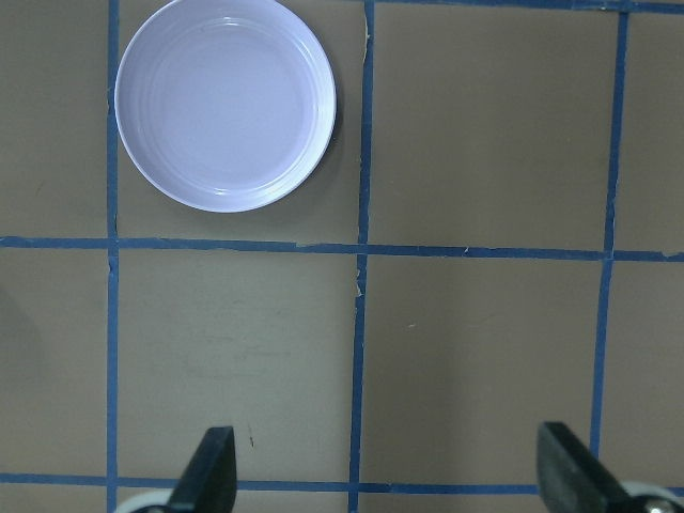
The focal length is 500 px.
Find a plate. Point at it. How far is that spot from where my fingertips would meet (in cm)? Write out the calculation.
Where the fingertips would meet: pixel (383, 436), depth ≈ 16.0 cm
Plate: pixel (224, 95), depth ≈ 47.2 cm
Ahead = object depth - fingertip depth = 47.2 - 16.0 = 31.2 cm
Right of the fingertips ≈ -12.7 cm
Down from the fingertips ≈ -21.3 cm
Total distance = √(ahead² + right² + down²) = √(31.2² + (-12.7)² + (-21.3)²) = 39.9 cm
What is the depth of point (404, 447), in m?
0.498
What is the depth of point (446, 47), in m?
0.475
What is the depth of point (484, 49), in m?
0.475
